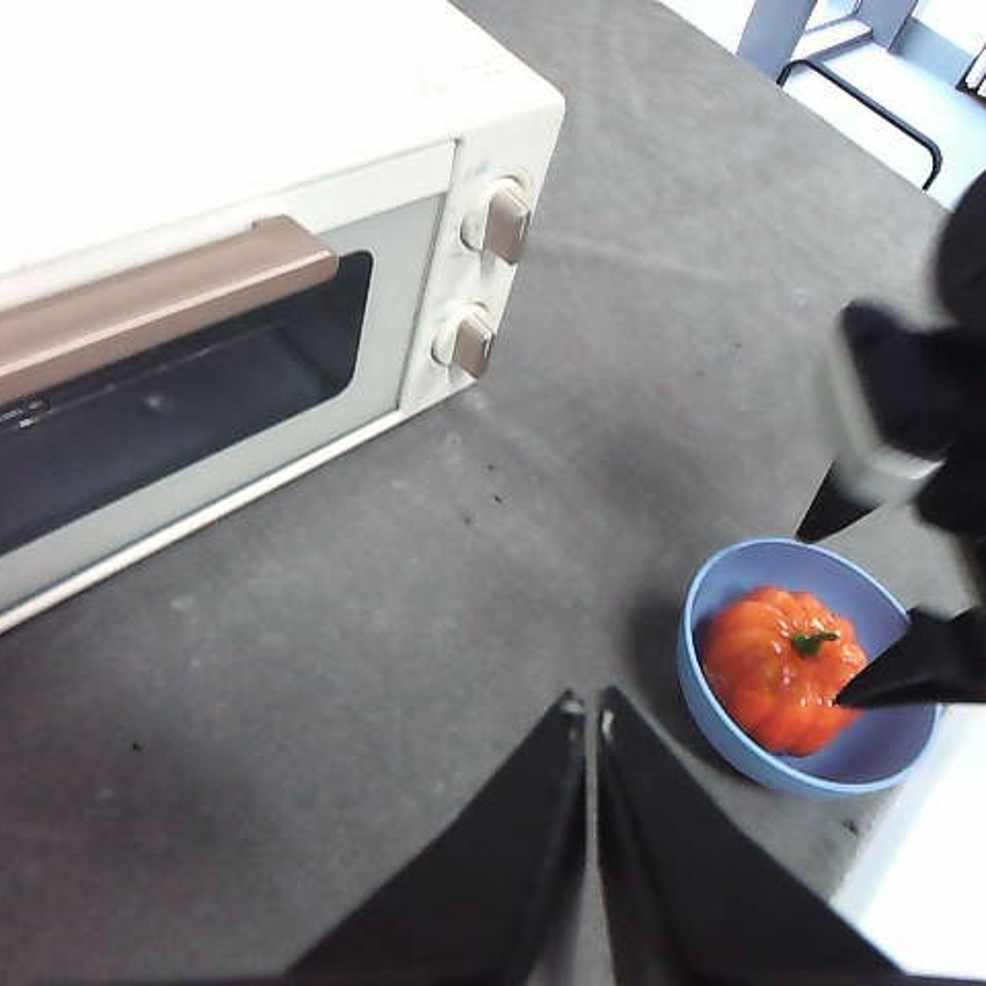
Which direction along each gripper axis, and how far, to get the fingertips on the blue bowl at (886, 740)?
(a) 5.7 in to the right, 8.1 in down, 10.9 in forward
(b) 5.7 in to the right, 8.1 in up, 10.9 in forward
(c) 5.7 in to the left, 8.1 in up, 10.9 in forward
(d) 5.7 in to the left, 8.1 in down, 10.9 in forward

(a) 5.7 in to the right, 8.1 in down, 10.9 in forward

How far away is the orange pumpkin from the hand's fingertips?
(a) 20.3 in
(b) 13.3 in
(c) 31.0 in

(b) 13.3 in

